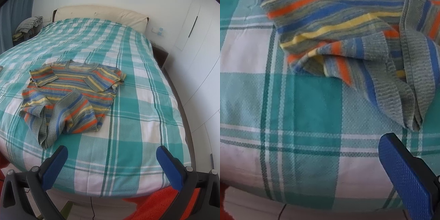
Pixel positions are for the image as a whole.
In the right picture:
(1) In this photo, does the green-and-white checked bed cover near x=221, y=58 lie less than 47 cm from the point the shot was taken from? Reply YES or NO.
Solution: YES
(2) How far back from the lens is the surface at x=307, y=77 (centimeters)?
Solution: The camera is 26.3 cm from the surface at x=307, y=77.
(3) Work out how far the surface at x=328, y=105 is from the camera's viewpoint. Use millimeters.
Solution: Maybe 255 mm.
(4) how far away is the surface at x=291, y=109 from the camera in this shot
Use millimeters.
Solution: 255 mm.
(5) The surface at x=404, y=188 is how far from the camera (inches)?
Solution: Its depth is about 3.5 in.
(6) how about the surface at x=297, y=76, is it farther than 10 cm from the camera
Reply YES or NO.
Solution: YES
